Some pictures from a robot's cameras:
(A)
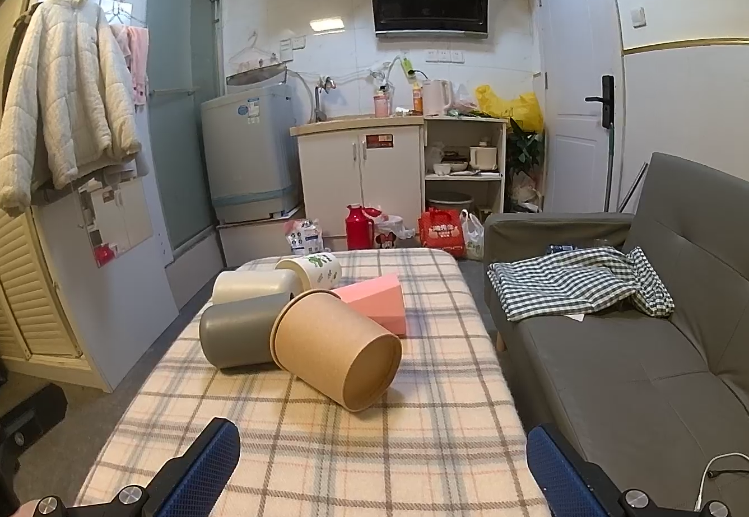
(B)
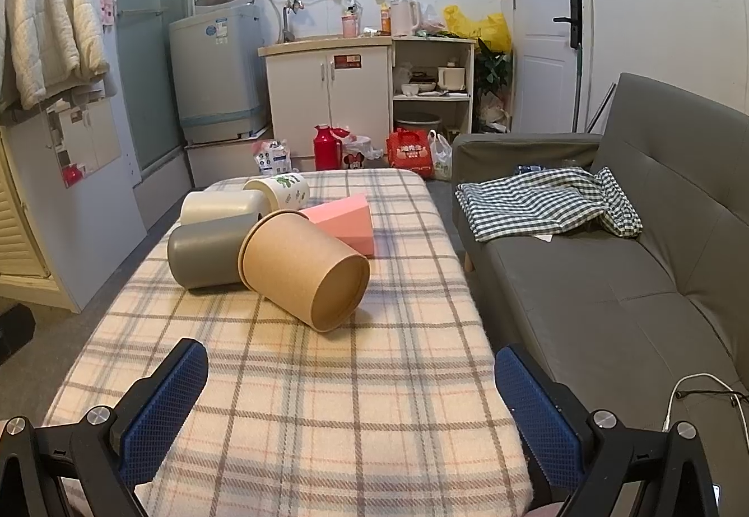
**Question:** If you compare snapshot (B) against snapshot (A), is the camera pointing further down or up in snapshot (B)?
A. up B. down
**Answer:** B.

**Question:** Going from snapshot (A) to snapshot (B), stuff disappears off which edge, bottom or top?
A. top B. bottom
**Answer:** A.

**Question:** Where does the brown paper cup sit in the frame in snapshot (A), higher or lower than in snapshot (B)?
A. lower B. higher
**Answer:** A.

